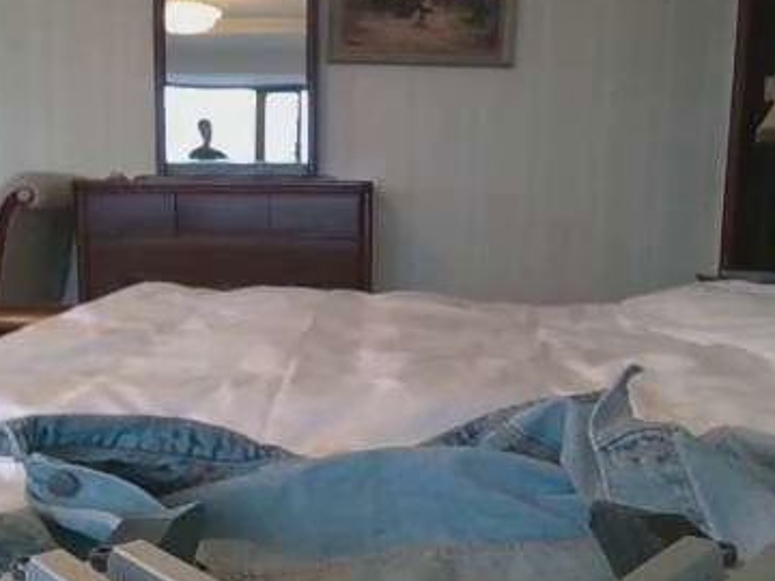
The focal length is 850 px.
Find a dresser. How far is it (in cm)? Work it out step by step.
Location: (214, 233)
Edges: (77, 240), (372, 229)
Span in the image = √((372 − 77)² + (240 − 229)²) = 295 px
Actual span ≈ 114.8 cm
Distance from the camera = focal length × actual span ÷ span in the image = 850 × 114.8 ÷ 295 = 330.8 cm
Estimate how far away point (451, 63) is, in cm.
366.3
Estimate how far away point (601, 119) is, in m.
3.704
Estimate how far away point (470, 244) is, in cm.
378.5
